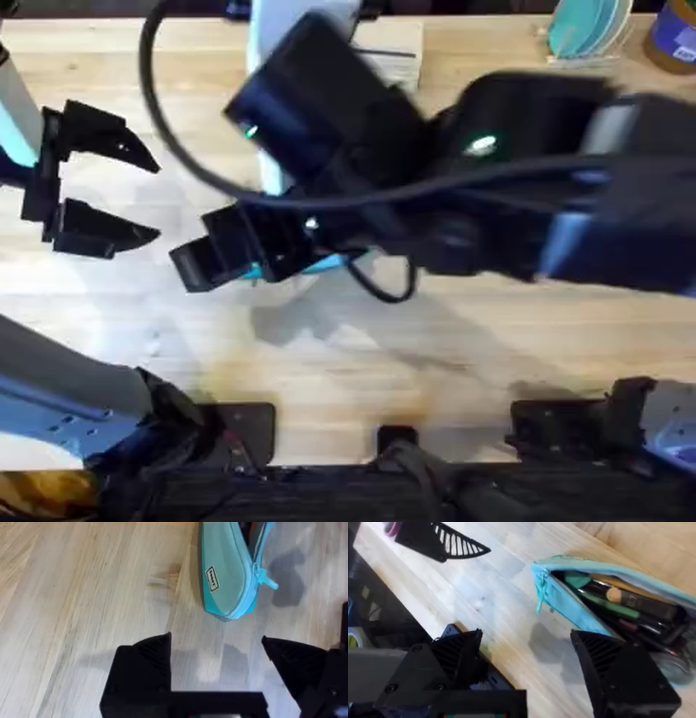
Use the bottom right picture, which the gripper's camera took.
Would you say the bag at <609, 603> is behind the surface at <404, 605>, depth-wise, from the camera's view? no
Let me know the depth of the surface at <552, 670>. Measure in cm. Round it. 34 centimeters
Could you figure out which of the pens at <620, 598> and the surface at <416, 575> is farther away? the surface at <416, 575>
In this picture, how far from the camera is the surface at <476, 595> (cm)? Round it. 41 centimeters
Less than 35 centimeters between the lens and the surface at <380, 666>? yes
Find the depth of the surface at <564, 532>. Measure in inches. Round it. 13 inches
